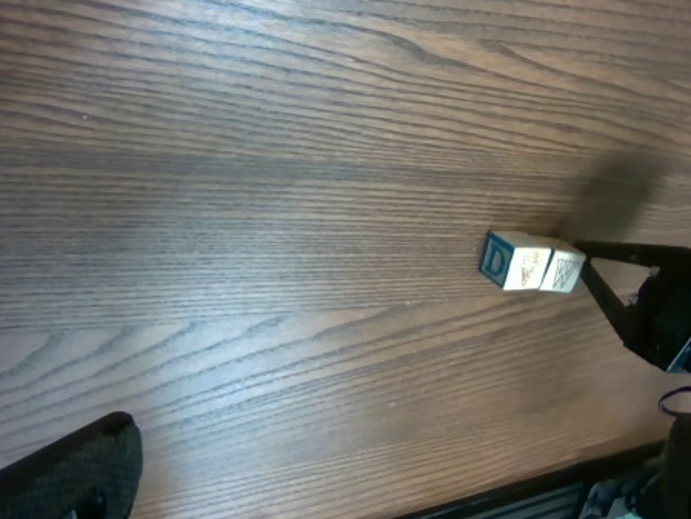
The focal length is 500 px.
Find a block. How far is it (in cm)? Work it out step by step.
Location: (517, 253)
Opposite edges: (482, 253), (545, 268)
Apparent span = sqrt((545 - 482)**2 + (268 - 253)**2) = 65 px
True span ~ 4.1 cm
Distance = focal length * true span / apparent span = 500 * 4.1 / 65 = 31.5 cm
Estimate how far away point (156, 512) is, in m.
0.312
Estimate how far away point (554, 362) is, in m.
0.423
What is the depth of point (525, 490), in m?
0.477
